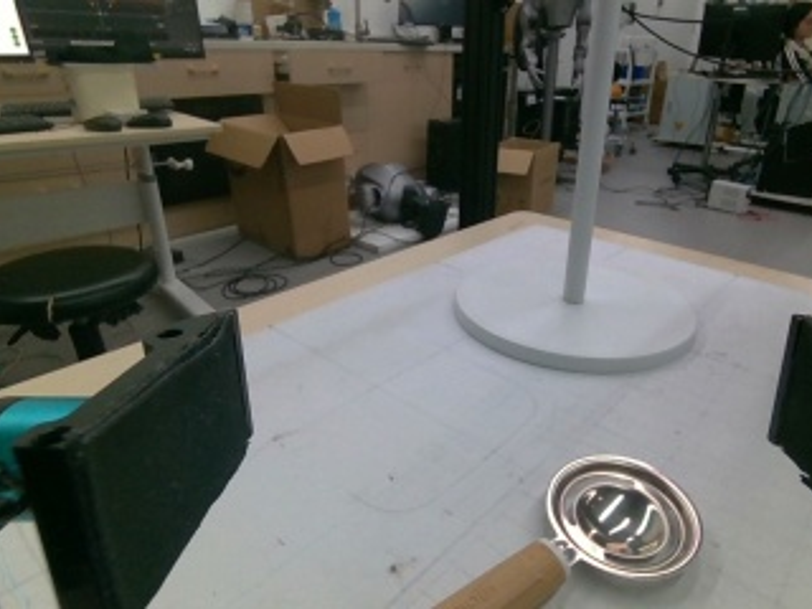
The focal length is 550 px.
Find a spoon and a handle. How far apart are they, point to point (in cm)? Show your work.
Spoon: pixel (620, 513), depth ≈ 27.7 cm
Handle: pixel (523, 579), depth ≈ 22.5 cm
Gap across the image ≈ 5.6 cm
Depth gap = 27.7 − 22.5 = 5.2 cm
Total distance = √(gap across the image² + depth gap²) = √(5.6² + 5.2²) = 7.6 cm
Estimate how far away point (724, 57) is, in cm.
325.4
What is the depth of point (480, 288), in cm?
50.7
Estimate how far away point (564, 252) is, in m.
0.63
